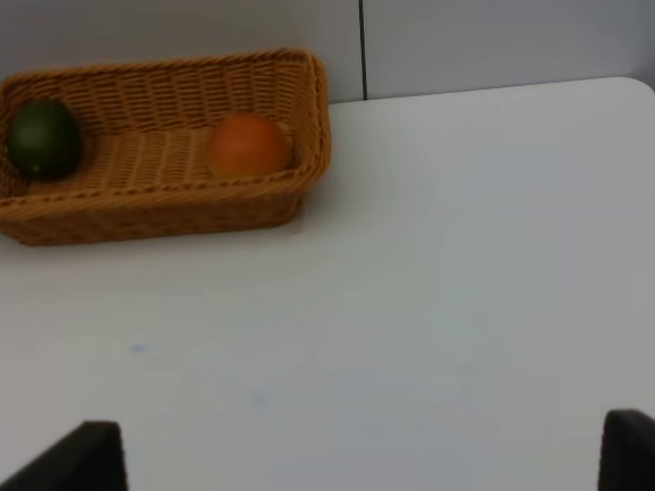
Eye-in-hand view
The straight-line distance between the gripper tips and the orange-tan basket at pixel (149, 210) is 41.9 cm.
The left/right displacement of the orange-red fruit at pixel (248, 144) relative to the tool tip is 7.6 cm to the left.
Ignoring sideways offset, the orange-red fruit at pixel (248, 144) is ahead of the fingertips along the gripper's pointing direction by 44.1 cm.
